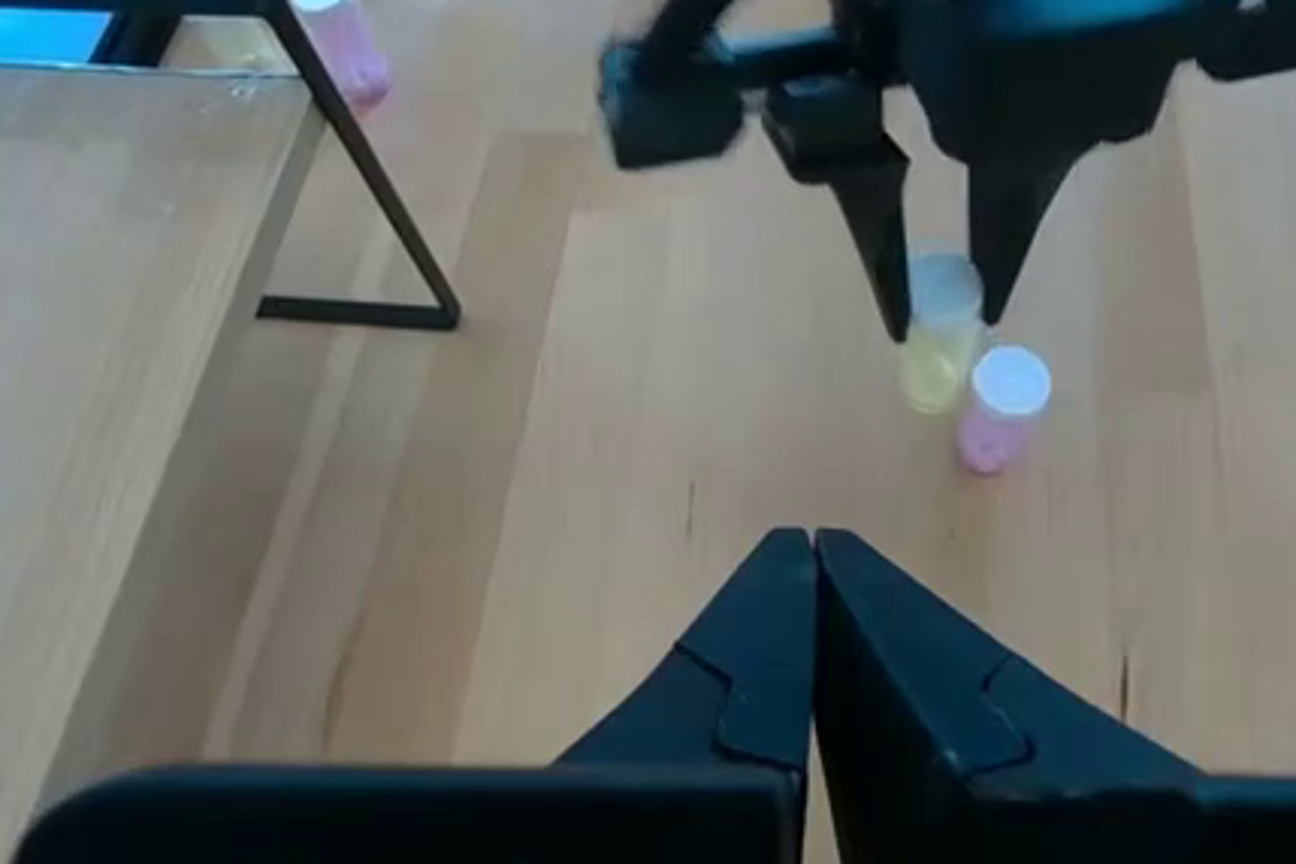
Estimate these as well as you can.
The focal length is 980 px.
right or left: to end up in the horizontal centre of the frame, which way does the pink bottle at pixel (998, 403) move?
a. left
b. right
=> a
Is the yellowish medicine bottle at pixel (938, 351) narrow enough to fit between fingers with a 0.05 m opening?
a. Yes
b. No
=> a
